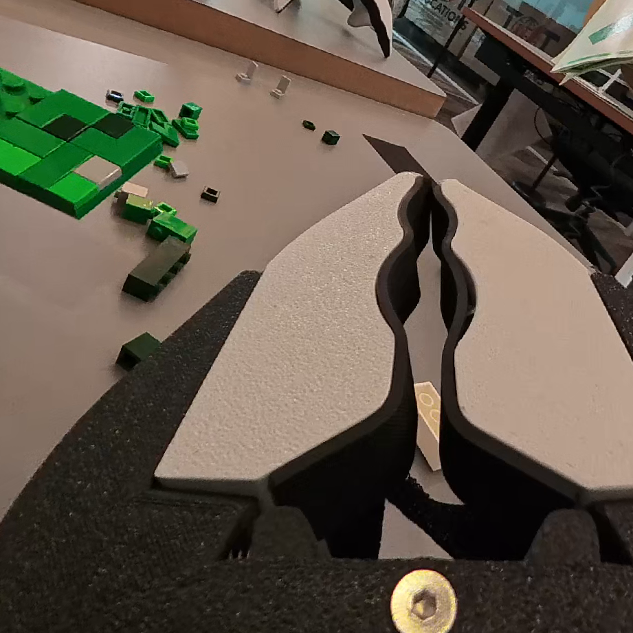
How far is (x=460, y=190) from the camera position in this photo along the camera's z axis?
0.111m

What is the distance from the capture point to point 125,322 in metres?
0.209

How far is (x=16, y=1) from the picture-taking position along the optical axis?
1.162ft

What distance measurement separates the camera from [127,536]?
6.8 centimetres

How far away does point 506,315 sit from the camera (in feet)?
0.273

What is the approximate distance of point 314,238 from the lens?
4.10 inches
